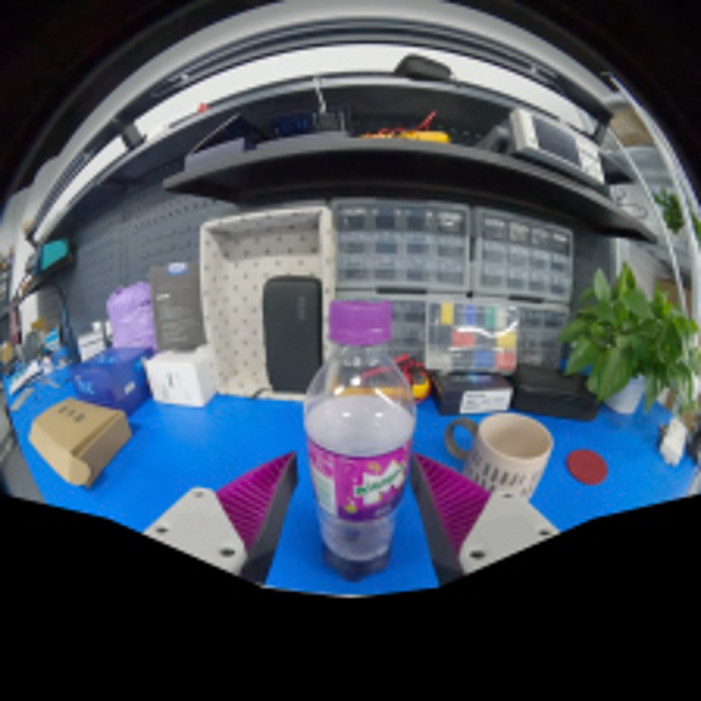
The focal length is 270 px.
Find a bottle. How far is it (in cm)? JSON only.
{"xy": [358, 411], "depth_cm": 11.9}
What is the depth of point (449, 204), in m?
0.45
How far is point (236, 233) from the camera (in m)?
0.48
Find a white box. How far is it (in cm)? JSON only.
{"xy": [183, 377], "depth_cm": 45.8}
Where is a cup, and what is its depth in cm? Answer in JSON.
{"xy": [514, 436], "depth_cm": 28.4}
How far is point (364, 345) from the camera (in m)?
0.12
